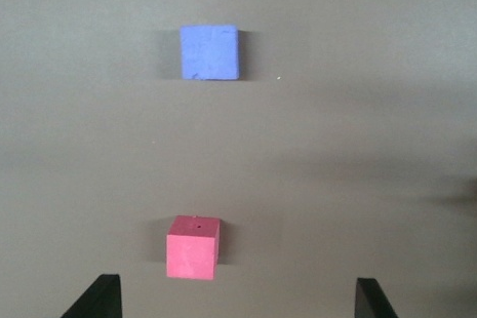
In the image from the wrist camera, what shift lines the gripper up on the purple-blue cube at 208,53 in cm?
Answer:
left: 5.2 / up: 14.4
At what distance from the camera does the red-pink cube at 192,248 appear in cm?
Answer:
49.9
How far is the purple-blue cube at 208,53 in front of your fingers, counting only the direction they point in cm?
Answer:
29.2
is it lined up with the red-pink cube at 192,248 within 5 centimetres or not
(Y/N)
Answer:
N
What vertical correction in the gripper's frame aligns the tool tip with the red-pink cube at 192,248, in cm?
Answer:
down: 9.1
